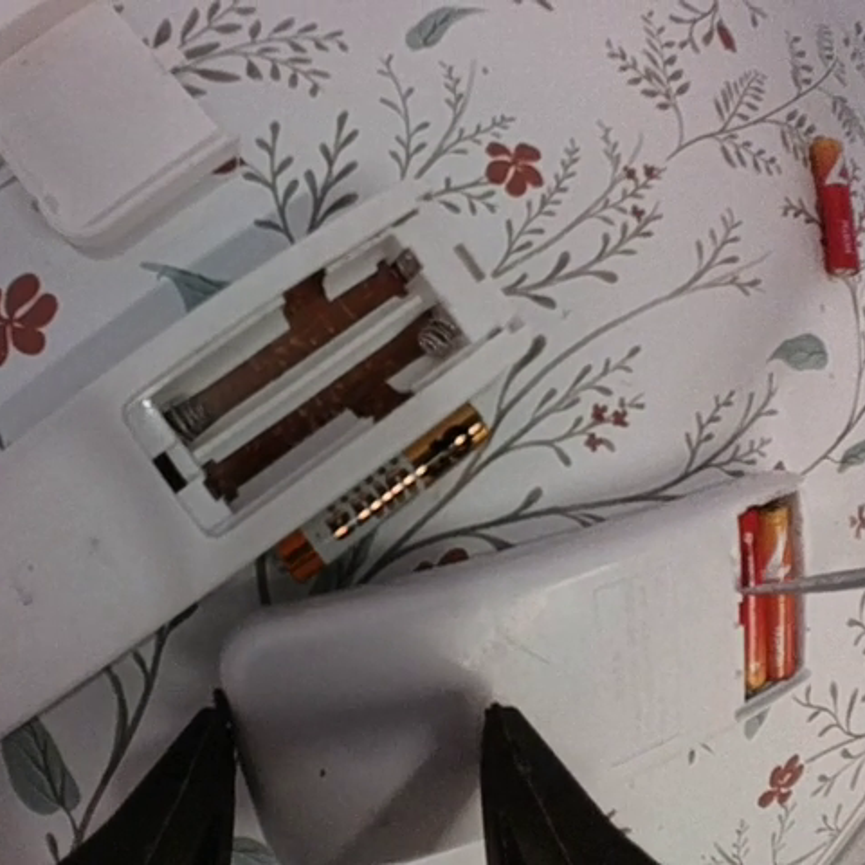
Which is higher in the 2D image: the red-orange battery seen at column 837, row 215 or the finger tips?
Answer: the red-orange battery seen at column 837, row 215
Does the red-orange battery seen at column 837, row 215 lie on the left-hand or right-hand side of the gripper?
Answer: right
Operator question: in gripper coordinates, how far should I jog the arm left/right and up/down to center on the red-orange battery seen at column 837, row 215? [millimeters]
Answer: 138 millimeters right and 84 millimeters up
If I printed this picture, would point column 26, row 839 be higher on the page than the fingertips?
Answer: no
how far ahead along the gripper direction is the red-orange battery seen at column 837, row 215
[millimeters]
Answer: 84 millimeters
